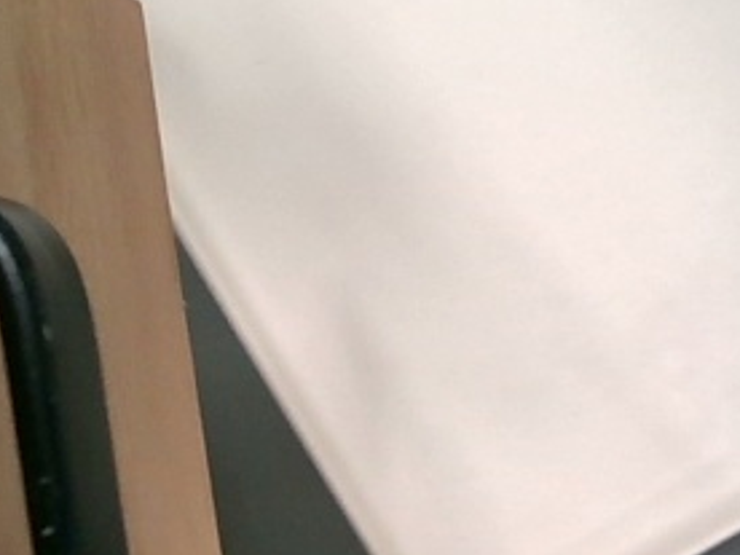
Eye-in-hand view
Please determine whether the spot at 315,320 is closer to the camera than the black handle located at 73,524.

no

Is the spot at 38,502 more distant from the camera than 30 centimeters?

no

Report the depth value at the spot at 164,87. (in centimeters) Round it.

44 centimeters

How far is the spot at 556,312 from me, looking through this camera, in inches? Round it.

15 inches

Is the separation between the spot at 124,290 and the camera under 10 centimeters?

no

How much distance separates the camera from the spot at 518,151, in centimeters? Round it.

39 centimeters

